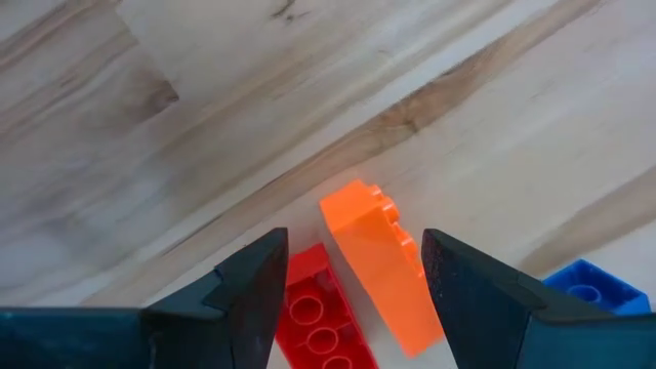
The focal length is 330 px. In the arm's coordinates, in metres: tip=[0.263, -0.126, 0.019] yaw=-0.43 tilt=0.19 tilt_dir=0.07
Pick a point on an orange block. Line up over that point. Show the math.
Orange block: pixel (381, 265)
Going straight down, the gripper lands at: (357, 239)
Gap right in the image ≈ 0.009 m
Gap up in the image ≈ -0.010 m
Image right, in the arm's axes = (cos(yaw), sin(yaw)) = (cos(-0.43), sin(-0.43)) = (0.909, -0.417)
Image up, in the arm's axes = (-sin(yaw), cos(yaw)) = (0.417, 0.909)
Move = gap right × image right + gap up × image up = 0.009 × (0.909, -0.417) + (-0.010) × (0.417, 0.909) = (0.004, -0.013) m
Target = tip + move = (0.263, -0.126) + (0.004, -0.013) = (0.267, -0.139) m
Length of the move = √(0.004² + (-0.013)²) = 0.014 m
Lined up to begin with (within 0.02 m)? 0.014 < 0.02, so yes
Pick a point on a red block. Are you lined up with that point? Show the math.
Red block: pixel (320, 323)
Going straight down, the gripper lands at: (357, 239)
Gap right in the image ≈ -0.012 m
Gap up in the image ≈ -0.039 m
Image right, in the arm's axes = (cos(yaw), sin(yaw)) = (cos(-0.43), sin(-0.43)) = (0.909, -0.417)
Image up, in the arm's axes = (-sin(yaw), cos(yaw)) = (0.417, 0.909)
Move = gap right × image right + gap up × image up = -0.012 × (0.909, -0.417) + (-0.039) × (0.417, 0.909) = (-0.027, -0.030) m
Target = tip + move = (0.263, -0.126) + (-0.027, -0.030) = (0.236, -0.156) m
Length of the move = √((-0.027)² + (-0.030)²) = 0.040 m
Lined up (within 0.02 m)? 0.040 ≥ 0.02, so no
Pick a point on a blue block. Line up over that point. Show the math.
Blue block: pixel (583, 287)
Going straight down, the gripper lands at: (357, 239)
Gap right in the image ≈ 0.115 m
Gap up in the image ≈ -0.041 m
Image right, in the arm's axes = (cos(yaw), sin(yaw)) = (cos(-0.43), sin(-0.43)) = (0.909, -0.417)
Image up, in the arm's axes = (-sin(yaw), cos(yaw)) = (0.417, 0.909)
Move = gap right × image right + gap up × image up = 0.115 × (0.909, -0.417) + (-0.041) × (0.417, 0.909) = (0.087, -0.085) m
Target = tip + move = (0.263, -0.126) + (0.087, -0.085) = (0.350, -0.211) m
Length of the move = √(0.087² + (-0.085)²) = 0.122 m
Lined up to begin with (within 0.02 m)? 0.122 ≥ 0.02, so no
